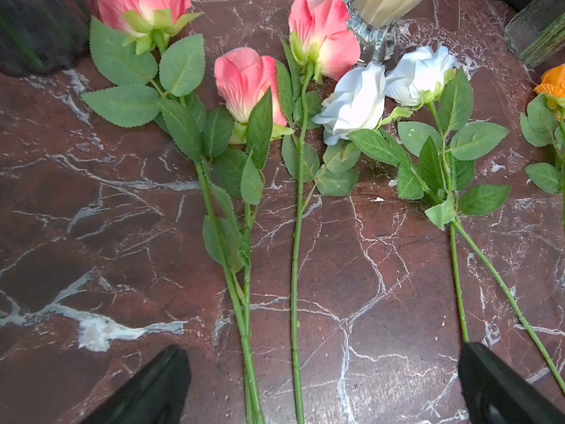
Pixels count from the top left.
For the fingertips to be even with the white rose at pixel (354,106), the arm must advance 192 mm.
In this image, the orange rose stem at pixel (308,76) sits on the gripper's left.
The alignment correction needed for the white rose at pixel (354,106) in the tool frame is 27 mm to the right and 37 mm up.
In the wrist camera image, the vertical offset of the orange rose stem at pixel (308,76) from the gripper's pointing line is 54 mm up.
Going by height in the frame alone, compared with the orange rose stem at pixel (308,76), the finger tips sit lower.
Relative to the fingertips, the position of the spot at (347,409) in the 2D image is lower.
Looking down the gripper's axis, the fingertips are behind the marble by 95 mm.
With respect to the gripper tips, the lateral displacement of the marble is 182 mm to the left.
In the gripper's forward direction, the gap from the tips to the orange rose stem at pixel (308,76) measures 245 mm.
